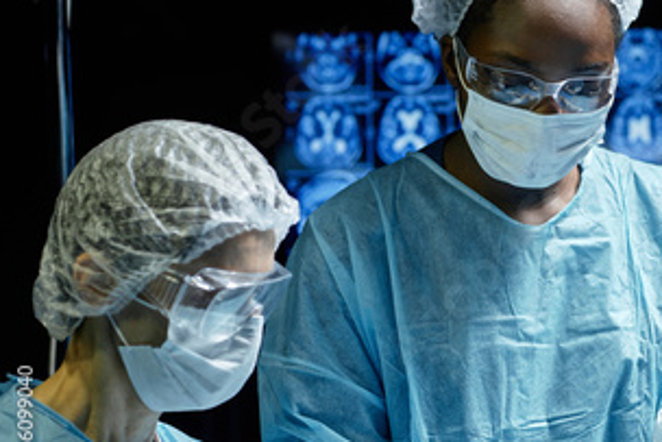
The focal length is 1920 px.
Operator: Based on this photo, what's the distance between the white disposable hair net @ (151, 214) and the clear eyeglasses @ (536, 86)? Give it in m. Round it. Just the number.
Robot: 0.4
